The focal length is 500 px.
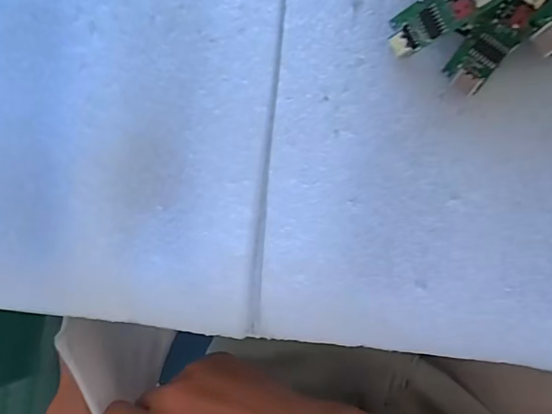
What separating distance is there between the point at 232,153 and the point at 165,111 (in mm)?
32

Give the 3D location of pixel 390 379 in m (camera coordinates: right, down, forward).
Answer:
(0.077, 0.116, 0.326)

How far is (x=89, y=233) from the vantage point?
0.20 m

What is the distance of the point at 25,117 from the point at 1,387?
57.8 cm

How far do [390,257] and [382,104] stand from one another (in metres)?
0.05

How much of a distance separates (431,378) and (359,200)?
194mm

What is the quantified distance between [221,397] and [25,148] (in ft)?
0.52

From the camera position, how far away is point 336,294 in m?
0.18

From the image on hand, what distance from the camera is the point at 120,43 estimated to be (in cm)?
19.9

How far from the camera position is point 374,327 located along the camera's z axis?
0.18 meters

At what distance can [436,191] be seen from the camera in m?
0.18

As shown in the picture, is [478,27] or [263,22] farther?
[263,22]

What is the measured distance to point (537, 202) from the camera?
17.1 cm

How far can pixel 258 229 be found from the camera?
183 mm

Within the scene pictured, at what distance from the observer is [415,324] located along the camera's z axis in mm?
174

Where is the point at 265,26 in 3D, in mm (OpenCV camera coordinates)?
(-4, -65, 190)

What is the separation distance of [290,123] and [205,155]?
34 mm

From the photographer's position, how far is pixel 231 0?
0.635 feet

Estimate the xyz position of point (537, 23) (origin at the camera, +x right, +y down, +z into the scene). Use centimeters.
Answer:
(8.0, -5.6, 16.0)

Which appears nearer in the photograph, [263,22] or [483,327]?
[483,327]
